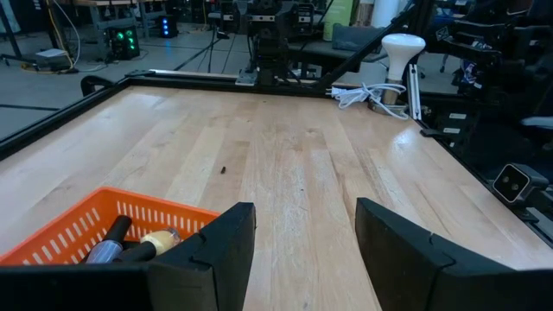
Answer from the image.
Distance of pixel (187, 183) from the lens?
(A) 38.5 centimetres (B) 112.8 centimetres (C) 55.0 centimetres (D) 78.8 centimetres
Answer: A
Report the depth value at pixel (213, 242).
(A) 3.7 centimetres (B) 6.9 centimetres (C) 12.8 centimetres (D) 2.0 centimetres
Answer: B
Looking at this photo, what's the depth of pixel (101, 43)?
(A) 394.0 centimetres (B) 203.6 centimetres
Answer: A
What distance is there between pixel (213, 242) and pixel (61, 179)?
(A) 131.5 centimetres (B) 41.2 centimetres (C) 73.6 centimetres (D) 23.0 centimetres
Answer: B
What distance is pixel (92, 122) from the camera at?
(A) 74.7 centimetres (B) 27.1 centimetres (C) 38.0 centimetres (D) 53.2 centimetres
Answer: D
